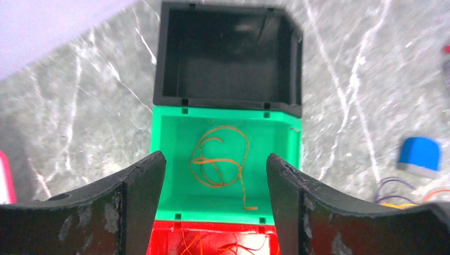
The along-axis distance from the fingertips to the small blue block works out to nine centimetres.
Measured against the claw, the black bin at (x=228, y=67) lies right.
Seen from the wrist camera, the small blue block is offset from the fingertips by twenty-seven centimetres right.
Along the gripper's pointing direction, the black bin lies ahead of the fingertips by twenty centimetres.
